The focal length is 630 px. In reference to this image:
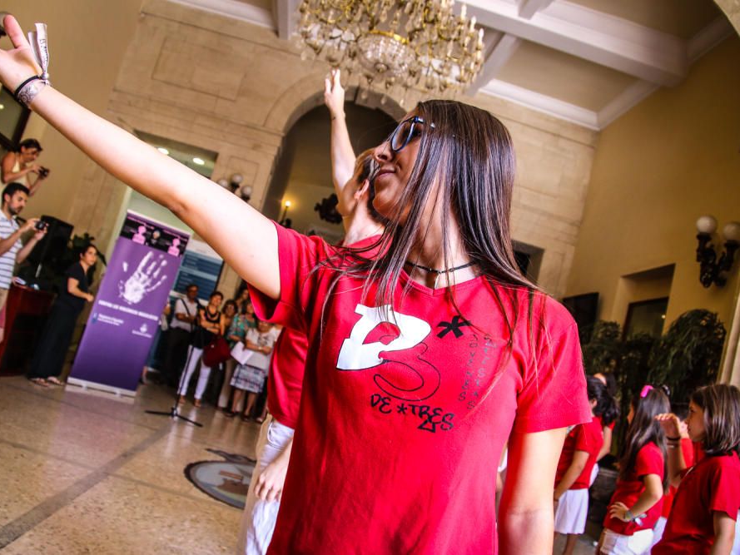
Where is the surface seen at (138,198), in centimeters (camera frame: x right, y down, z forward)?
(-634, -216, 1720)

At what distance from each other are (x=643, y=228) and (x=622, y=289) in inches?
36.8

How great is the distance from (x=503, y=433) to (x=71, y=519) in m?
2.63

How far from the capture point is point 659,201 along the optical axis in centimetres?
862

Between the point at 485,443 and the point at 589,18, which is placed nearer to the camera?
the point at 485,443

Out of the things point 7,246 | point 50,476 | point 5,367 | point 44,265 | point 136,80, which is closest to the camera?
point 50,476

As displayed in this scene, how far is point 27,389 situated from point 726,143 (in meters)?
7.92

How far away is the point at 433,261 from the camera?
1112mm

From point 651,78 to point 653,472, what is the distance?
7504 mm

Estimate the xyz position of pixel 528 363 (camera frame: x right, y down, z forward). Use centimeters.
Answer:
(25, 14, 102)

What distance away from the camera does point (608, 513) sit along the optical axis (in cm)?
341

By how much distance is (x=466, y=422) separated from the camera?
3.12 feet

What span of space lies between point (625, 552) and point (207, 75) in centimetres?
979

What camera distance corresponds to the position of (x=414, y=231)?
1.09 m

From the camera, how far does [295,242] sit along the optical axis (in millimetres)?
1049

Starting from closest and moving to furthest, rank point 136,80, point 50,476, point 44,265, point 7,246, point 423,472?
1. point 423,472
2. point 50,476
3. point 7,246
4. point 44,265
5. point 136,80

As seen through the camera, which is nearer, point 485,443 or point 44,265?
point 485,443

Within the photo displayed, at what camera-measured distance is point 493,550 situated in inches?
38.9

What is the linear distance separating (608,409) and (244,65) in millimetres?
8617

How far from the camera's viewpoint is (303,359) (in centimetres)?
192

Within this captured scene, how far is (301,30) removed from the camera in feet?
22.7

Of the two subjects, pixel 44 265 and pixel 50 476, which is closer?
pixel 50 476

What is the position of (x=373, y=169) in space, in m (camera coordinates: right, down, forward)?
(0.01, -0.32, 1.84)
